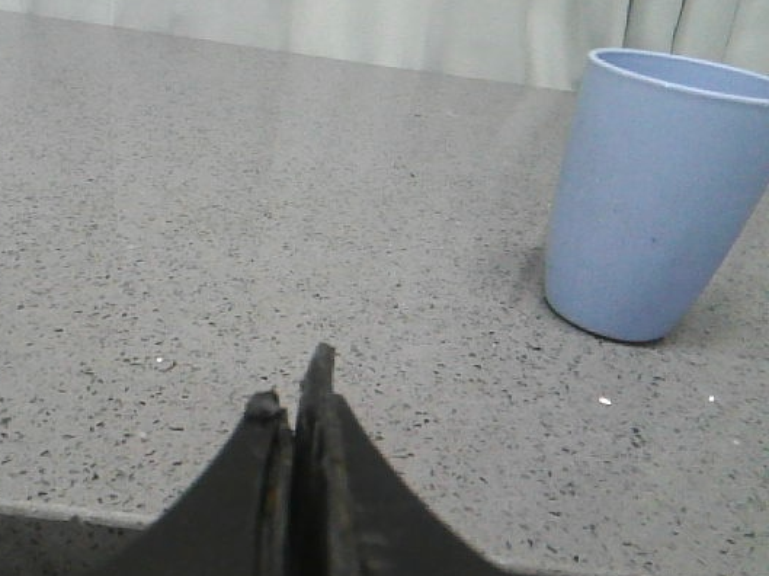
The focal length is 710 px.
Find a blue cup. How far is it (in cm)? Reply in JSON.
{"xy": [656, 189], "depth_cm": 25.9}
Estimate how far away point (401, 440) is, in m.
0.227
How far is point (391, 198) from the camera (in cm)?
41.5
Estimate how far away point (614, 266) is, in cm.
28.1
